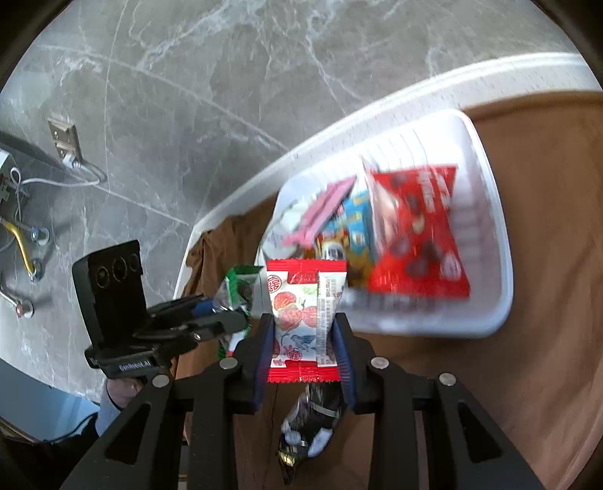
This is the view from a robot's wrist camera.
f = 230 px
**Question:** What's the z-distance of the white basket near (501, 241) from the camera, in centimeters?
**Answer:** Estimated at 10.4 cm.

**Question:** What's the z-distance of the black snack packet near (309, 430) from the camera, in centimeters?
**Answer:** Estimated at 17.4 cm.

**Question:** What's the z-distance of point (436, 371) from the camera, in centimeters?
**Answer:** Estimated at 13.2 cm.

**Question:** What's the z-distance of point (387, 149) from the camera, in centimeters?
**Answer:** Estimated at 21.0 cm.

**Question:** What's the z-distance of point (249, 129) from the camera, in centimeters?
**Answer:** Estimated at 25.8 cm.

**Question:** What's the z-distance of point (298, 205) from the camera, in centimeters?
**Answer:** Estimated at 28.4 cm.

